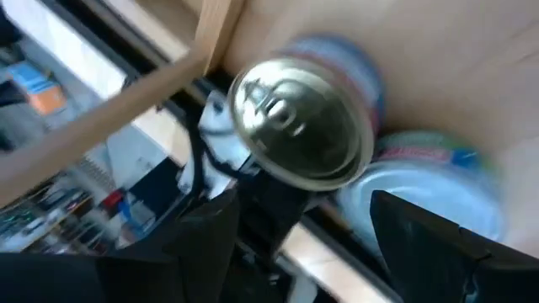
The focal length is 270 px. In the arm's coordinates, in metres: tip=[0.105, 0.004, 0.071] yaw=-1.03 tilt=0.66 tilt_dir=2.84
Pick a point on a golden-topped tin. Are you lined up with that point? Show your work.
Golden-topped tin: pixel (301, 122)
Spot straight below the gripper: (334, 141)
Error right in the image: about -0.019 m
Error up in the image: about 0.005 m
Image right, in the arm's axes = (cos(yaw), sin(yaw)) = (cos(-1.03), sin(-1.03)) = (0.515, -0.857)
Image up, in the arm's axes = (-sin(yaw), cos(yaw)) = (0.857, 0.515)
Move = error right * image right + error up * image up = -0.019 * (0.515, -0.857) + 0.005 * (0.857, 0.515) = (-0.006, 0.019) m
Goal = tip + move = (0.105, 0.004) + (-0.006, 0.019) = (0.099, 0.023) m
Length of the move = sqrt((-0.006)^2 + 0.019^2) = 0.01992 m
Lined up (within 0.02 m)? 0.01992 < 0.02, so yes
